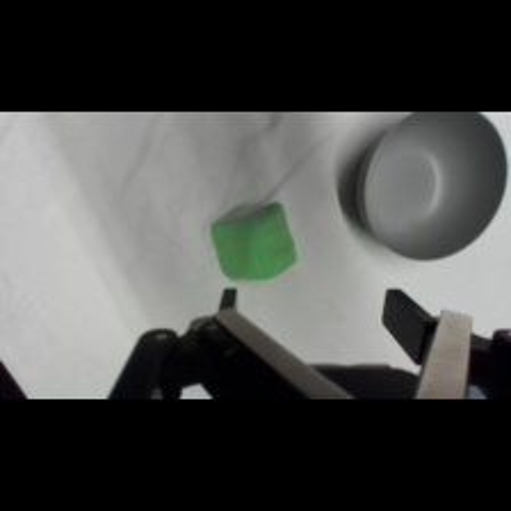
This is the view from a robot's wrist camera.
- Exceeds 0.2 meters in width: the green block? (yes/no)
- No.
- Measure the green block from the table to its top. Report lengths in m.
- About 0.05 meters.
